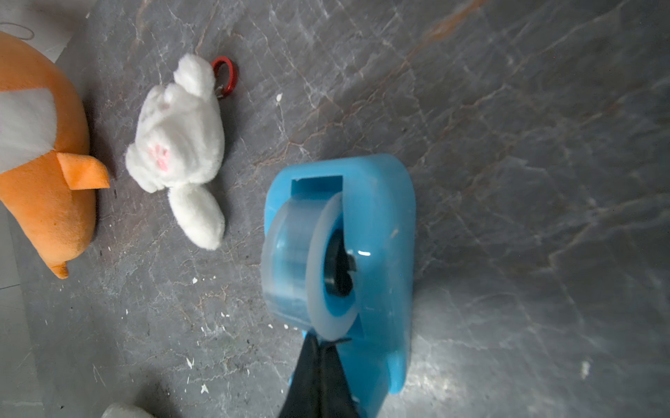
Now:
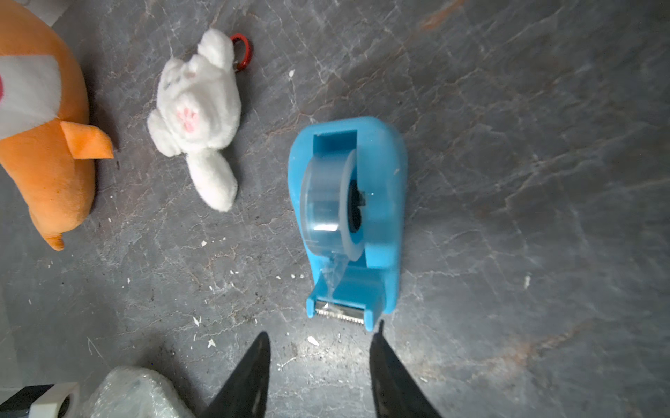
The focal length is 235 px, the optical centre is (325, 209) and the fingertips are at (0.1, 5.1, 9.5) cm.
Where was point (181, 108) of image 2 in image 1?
[152, 145]
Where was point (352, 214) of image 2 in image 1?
[337, 275]
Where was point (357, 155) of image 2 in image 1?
[343, 204]
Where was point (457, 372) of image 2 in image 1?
out of view
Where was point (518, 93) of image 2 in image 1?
[563, 117]
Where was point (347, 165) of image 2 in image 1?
[323, 220]
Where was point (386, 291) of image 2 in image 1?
[390, 370]
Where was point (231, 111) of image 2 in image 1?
[210, 144]
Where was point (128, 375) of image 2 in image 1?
[121, 415]
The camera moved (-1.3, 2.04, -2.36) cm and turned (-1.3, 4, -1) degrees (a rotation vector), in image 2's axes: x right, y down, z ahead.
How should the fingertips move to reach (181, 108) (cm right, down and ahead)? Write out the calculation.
Match in image 1: (152, 145)
Lens distortion: small
Without the rotation = (152, 145) rotated by (1.3, -4, 1) degrees = (125, 132)
Disparity in x = 125 − 181 = -56 px
Pixels from centre = 125 − 325 = -200 px
Depth = (focal length × move right − pixels from centre × move ahead) ÷ disparity = (235 × (-1.3) − (-200) × (-2.36)) ÷ (-56) = (-305.5 − 472) ÷ (-56) = -777.5 ÷ (-56) = 13.9 cm
Right of the camera ≈ -8.6 cm
Down from the camera ≈ -5.6 cm
From the fingertips = (right, down, depth) − fingertips = (-8.6, -5.6, 13.9) − (0.1, 5.1, 9.5) = (-8.7, -10.7, 4.4) cm
Between the fingers? no
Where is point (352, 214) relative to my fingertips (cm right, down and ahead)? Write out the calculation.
Match in image 1: (337, 275)
Lens distortion: small
Without the rotation = (337, 275) rotated by (1.3, -4, 1) degrees = (319, 269)
Disparity in y = 269 − 214 = 55 px
Pixels from centre = 269 − 209 = 60 px
Depth = (focal length × move down − pixels from centre × move ahead) ÷ disparity = (235 × 2.04 − 60 × (-2.36)) ÷ 55 = (479.4 − (-141.6)) ÷ 55 = 621 ÷ 55 = 11.3 cm
Right of the camera = (x − centre x) × depth ÷ focal length = (352 − 325) × 11.3 ÷ 235 = 1.3 cm
Down from the camera = (y − centre y) × depth ÷ focal length = (214 − 209) × 11.3 ÷ 235 = 0.2 cm
From the fingertips = (right, down, depth) − fingertips = (1.3, 0.2, 11.3) − (0.1, 5.1, 9.5) = (1.2, -4.9, 1.8) cm
Between the fingers? no
